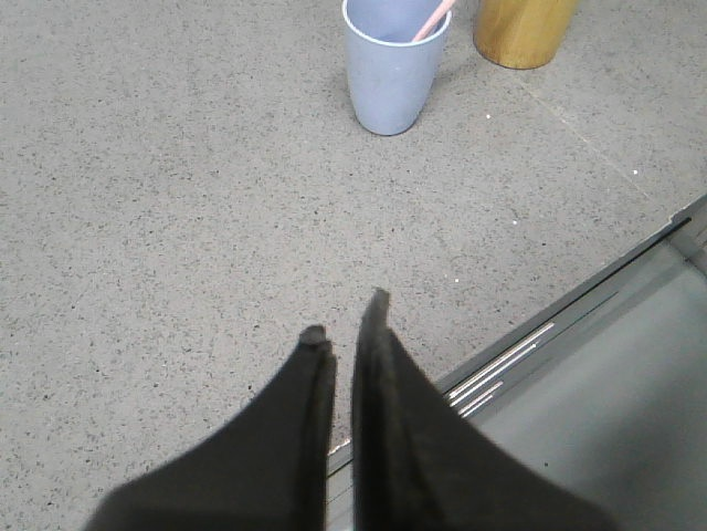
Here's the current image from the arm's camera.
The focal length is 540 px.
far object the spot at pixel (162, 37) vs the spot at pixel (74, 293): The spot at pixel (162, 37).
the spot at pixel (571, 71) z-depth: 0.51 m.
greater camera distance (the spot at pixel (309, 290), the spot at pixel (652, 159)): The spot at pixel (652, 159).
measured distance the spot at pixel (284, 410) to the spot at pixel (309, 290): 0.31 m.
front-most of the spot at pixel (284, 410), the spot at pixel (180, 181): The spot at pixel (284, 410).
